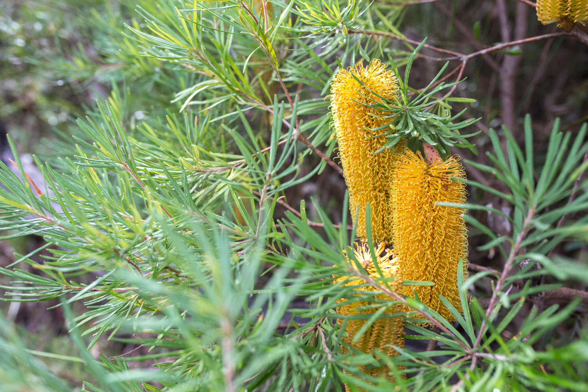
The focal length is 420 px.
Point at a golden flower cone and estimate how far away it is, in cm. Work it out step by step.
Pixel: (363, 148)
Opposite edges: (357, 63), (375, 239)
Apparent span = √((375 - 357)² + (239 - 63)²) = 177 px
True span ≈ 16.8 cm
Depth = focal length × true span / apparent span = 420 × 16.8 / 177 = 39.9 cm
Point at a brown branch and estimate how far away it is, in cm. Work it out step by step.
Pixel: (505, 271)
Opposite edges: (473, 348), (532, 208)
Apparent span = √((532 - 473)² + (348 - 208)²) = 152 px
True span ≈ 10.3 cm
Depth = focal length × true span / apparent span = 420 × 10.3 / 152 = 28.5 cm
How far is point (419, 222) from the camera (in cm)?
37.1
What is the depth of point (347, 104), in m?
0.386
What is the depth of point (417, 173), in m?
0.371
